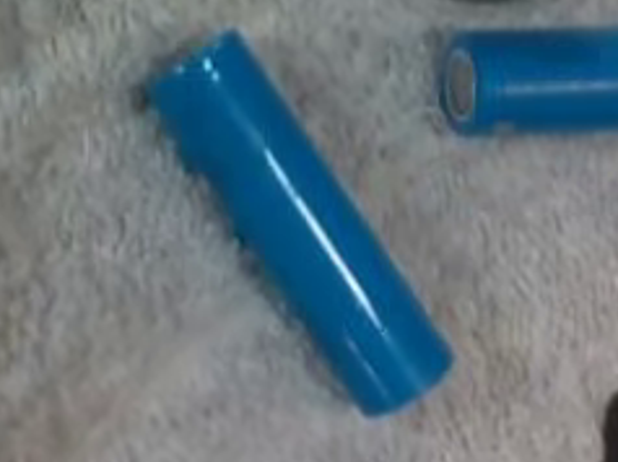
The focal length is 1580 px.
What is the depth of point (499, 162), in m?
0.277
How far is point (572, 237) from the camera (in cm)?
27.7
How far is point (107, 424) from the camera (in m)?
0.254
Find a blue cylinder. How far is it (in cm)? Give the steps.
Location: (229, 123)
Endpoints: (186, 60), (413, 399)
Span in pixels = √((413 - 186)² + (399 - 60)²) = 408 px
True span ≈ 6.4 cm
Depth = focal length · true span / span in pixels = 1580 · 6.4 / 408 = 24.8 cm
